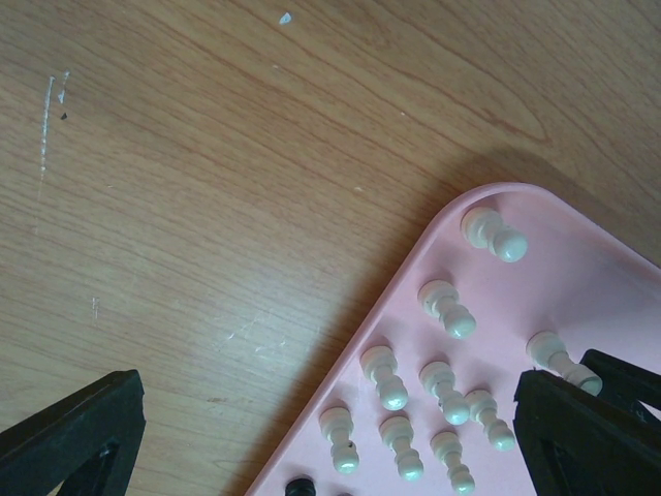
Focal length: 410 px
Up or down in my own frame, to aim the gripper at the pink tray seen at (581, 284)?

down

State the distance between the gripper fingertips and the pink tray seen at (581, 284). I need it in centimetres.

14.9

